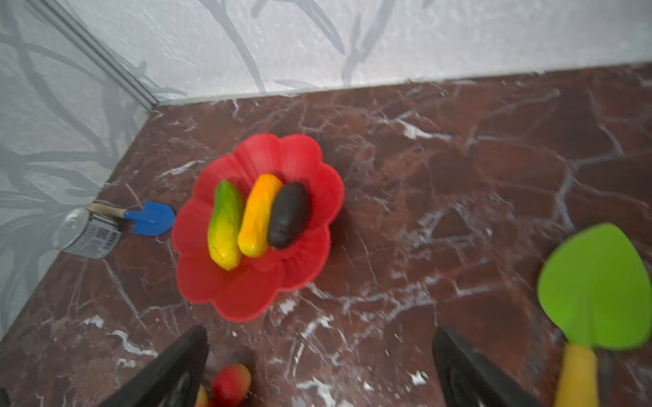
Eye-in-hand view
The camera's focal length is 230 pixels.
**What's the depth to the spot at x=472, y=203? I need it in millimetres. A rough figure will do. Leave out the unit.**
279

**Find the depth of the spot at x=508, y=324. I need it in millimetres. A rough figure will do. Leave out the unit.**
222

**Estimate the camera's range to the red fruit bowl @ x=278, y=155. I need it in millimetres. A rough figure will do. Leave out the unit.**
367

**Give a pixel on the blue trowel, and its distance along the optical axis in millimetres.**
x=151, y=218, 435 mm

